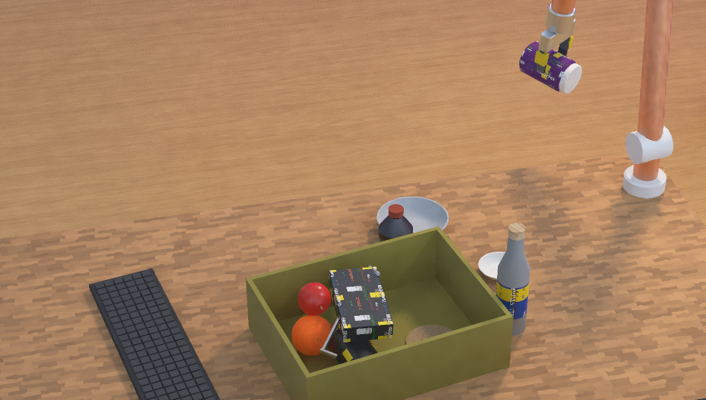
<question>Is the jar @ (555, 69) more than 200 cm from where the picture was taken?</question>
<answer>Yes.</answer>
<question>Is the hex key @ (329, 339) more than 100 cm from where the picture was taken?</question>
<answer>Yes.</answer>
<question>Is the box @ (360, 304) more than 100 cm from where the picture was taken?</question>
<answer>Yes.</answer>
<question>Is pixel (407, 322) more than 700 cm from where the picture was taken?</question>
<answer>No.</answer>
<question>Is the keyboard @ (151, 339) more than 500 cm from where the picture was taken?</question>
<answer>No.</answer>
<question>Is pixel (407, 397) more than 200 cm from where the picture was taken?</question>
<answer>Yes.</answer>
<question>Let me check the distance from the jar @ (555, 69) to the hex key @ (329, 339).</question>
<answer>The actual distance between the jar @ (555, 69) and the hex key @ (329, 339) is close to 108 cm.</answer>
